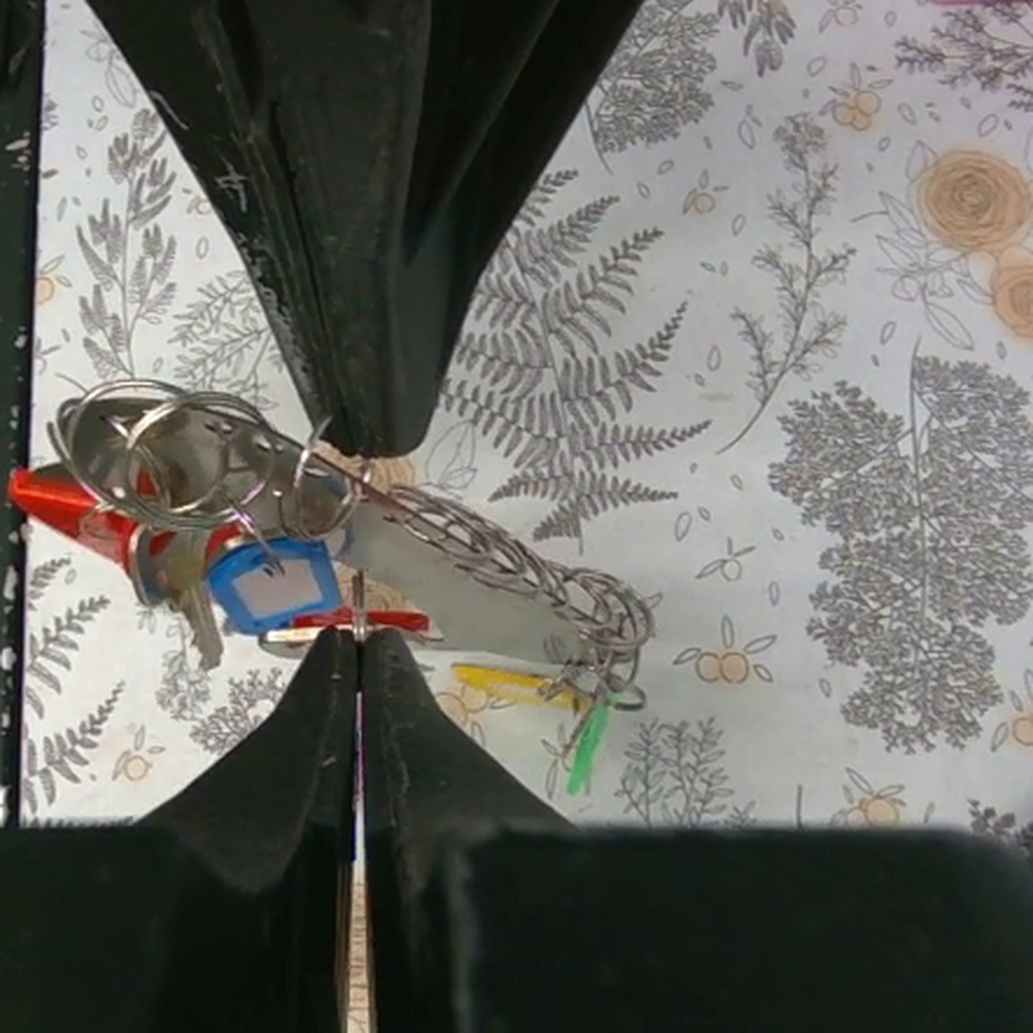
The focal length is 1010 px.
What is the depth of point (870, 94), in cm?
36.1
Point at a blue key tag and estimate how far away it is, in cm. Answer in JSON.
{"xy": [264, 591], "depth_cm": 16.0}
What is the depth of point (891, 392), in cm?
33.6
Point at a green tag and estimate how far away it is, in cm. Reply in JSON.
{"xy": [600, 707], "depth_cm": 31.6}
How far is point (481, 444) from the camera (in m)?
0.34
